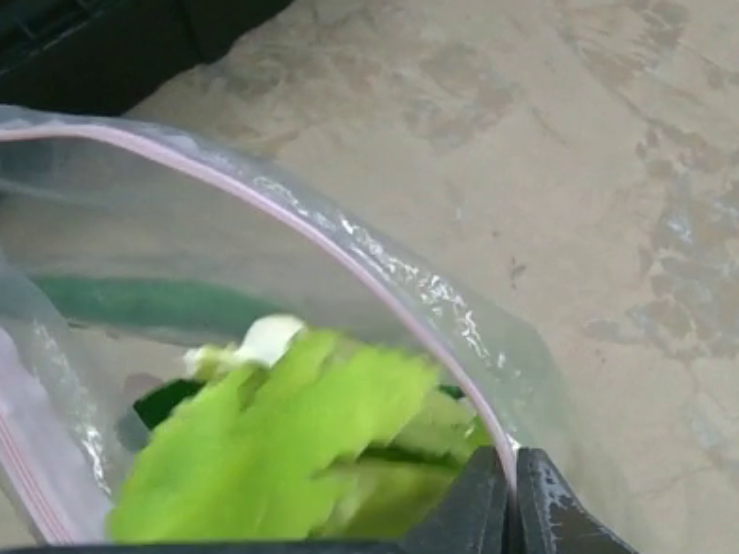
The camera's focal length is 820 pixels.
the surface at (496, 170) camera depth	20.4 inches
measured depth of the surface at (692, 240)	19.0 inches
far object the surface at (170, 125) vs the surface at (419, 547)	the surface at (170, 125)
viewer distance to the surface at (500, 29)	22.7 inches
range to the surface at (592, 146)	20.5 inches
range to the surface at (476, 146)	20.8 inches
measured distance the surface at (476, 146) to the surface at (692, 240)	6.0 inches
